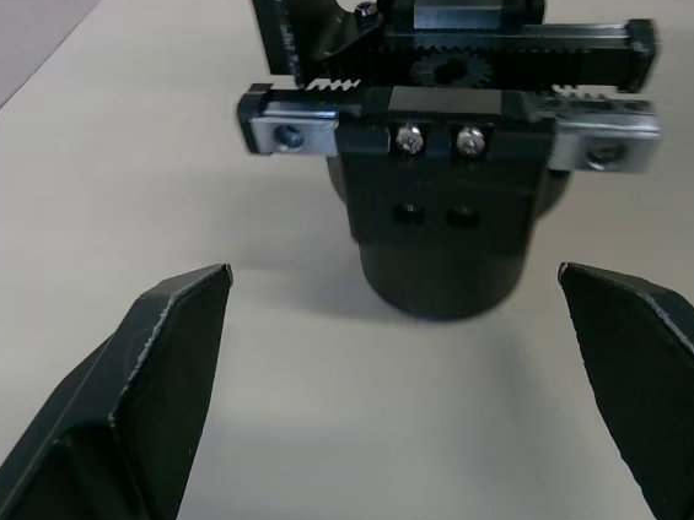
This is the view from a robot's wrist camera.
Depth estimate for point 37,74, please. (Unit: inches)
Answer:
9.0 in, roughly.
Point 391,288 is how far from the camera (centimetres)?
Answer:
Somewhere near 12.3 cm.
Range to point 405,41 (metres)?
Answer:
Somewhere near 0.104 m.
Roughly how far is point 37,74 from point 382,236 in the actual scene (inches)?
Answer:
8.7 in
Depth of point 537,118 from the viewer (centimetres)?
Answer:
About 8.1 cm from the camera.
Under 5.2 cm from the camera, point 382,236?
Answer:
No
